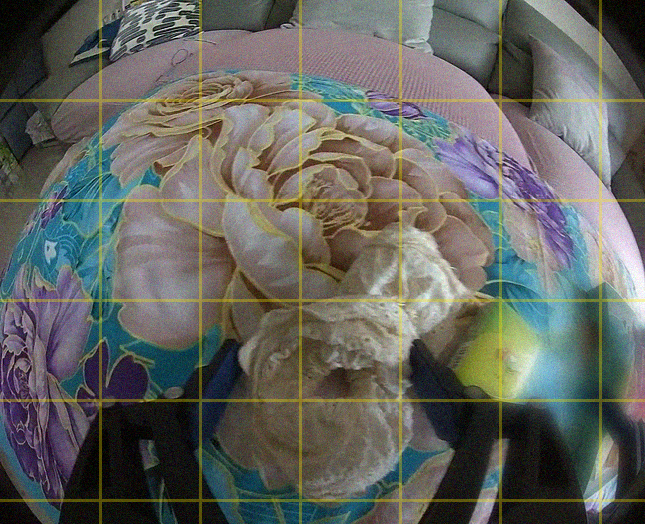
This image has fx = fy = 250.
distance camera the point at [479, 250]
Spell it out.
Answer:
Six inches
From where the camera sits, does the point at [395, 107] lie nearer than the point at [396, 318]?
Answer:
No
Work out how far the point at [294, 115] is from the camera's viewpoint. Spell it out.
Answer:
Seven inches
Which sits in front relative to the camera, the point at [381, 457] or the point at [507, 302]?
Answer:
The point at [381, 457]
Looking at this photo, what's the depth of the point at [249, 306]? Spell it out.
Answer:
Five inches
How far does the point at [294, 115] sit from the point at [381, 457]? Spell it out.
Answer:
Ten inches
